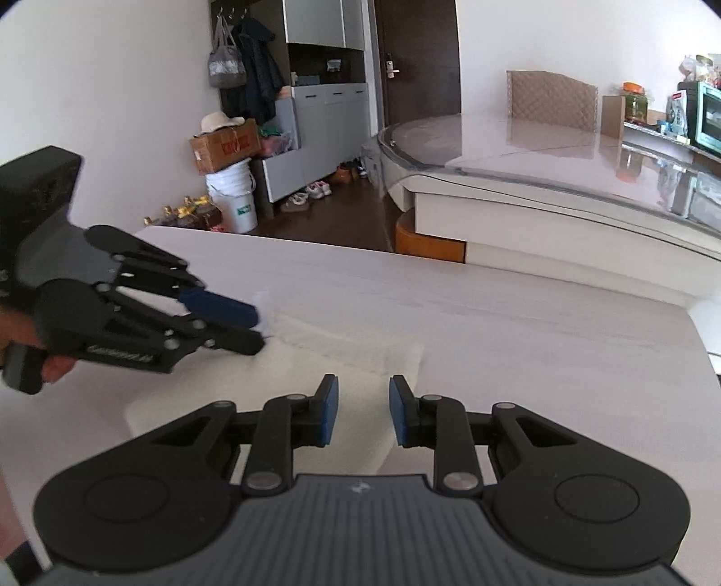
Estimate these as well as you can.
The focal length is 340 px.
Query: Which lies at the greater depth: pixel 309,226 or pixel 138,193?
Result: pixel 309,226
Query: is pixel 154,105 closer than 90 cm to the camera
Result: no
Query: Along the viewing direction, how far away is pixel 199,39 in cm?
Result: 149 cm
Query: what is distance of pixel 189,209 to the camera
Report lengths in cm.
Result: 167 cm
